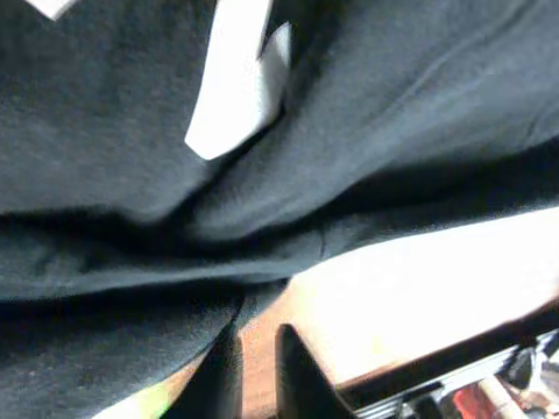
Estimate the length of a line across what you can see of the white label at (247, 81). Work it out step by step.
Real span ≈ 2.8 cm
Edge pixels: (204, 71), (283, 90)
Apparent span = √((283 - 204)² + (90 - 71)²) = 81 px
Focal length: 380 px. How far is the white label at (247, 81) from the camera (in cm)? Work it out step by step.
Distance = focal length · real span / apparent span = 380 · 2.8 / 81 = 13.1 cm
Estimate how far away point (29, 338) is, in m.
0.165
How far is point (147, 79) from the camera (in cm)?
11.7
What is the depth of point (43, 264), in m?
0.146
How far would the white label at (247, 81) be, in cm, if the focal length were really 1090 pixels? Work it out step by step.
Distance = focal length · real span / apparent span = 1090 · 2.8 / 81 = 37.7 cm
